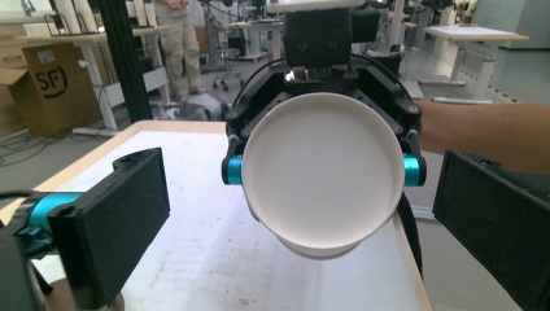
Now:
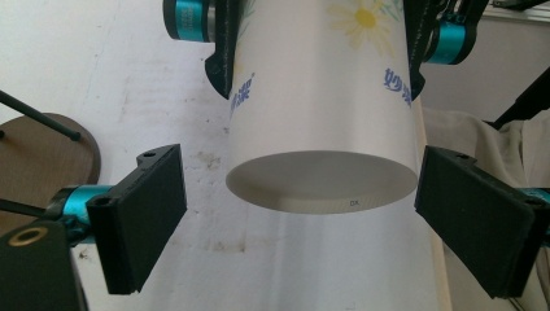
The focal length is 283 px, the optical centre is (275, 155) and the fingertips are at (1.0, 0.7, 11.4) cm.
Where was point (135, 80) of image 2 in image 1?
[173, 253]
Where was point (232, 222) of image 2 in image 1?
out of view
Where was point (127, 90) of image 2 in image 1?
[165, 260]
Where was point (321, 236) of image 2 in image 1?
out of view
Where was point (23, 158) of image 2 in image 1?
out of view
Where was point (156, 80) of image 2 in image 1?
[189, 254]
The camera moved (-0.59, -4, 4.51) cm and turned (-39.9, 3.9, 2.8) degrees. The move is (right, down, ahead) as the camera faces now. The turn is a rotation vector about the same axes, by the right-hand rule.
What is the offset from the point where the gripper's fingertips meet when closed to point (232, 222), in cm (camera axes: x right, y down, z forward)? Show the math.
In image 1: out of view, so can't triangulate
Depth ≈ 21.6 cm
Right of the camera = (x - centre x) * depth / focal length = (232 - 275) * 21.6 / 283 = -3.3 cm
Down from the camera = (y - centre y) * depth / focal length = (222 - 155) * 21.6 / 283 = 5.1 cm
Offset = (right, down, depth) - fingertips = (-3.3, 5.1, 21.6) - (1.0, 0.7, 11.4) = (-4.3, 4.4, 10.2) cm
Would closing now pinch that exact spot? no
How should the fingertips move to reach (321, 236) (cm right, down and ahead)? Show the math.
In image 1: out of view, so can't triangulate
Depth ≈ 21.2 cm
Right of the camera = (x - centre x) * depth / focal length = (321 - 275) * 21.2 / 283 = 3.4 cm
Down from the camera = (y - centre y) * depth / focal length = (236 - 155) * 21.2 / 283 = 6.1 cm
Offset = (right, down, depth) - fingertips = (3.4, 6.1, 21.2) - (1.0, 0.7, 11.4) = (2.4, 5.4, 9.8) cm
Would closing now pinch that exact spot? no
